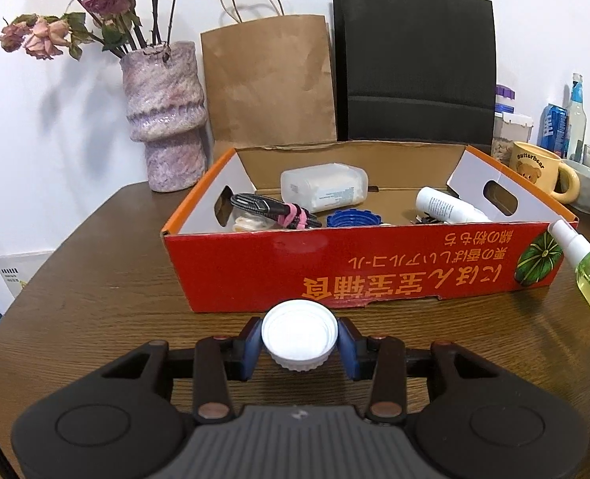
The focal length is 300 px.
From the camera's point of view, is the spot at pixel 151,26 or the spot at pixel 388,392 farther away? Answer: It would be the spot at pixel 151,26.
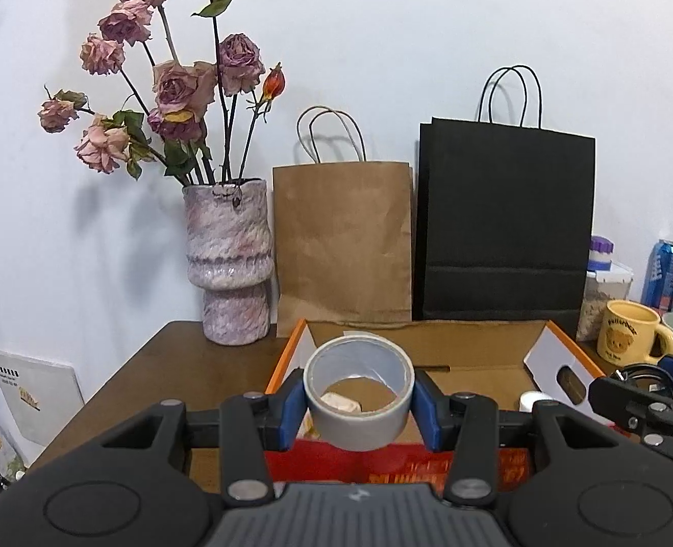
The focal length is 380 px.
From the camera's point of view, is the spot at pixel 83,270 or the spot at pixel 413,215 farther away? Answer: It would be the spot at pixel 83,270.
